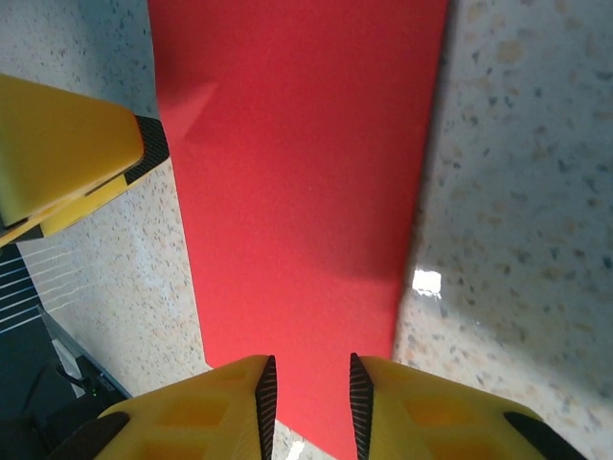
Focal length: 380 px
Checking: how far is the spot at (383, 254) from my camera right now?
Estimated at 4.2 inches.

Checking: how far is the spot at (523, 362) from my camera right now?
Estimated at 3.6 inches.

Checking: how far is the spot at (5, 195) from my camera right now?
Estimated at 3.3 inches.

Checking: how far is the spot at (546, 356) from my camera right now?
Estimated at 3.4 inches.

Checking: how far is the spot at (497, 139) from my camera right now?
Estimated at 3.1 inches.

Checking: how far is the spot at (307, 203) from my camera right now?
Estimated at 4.6 inches.

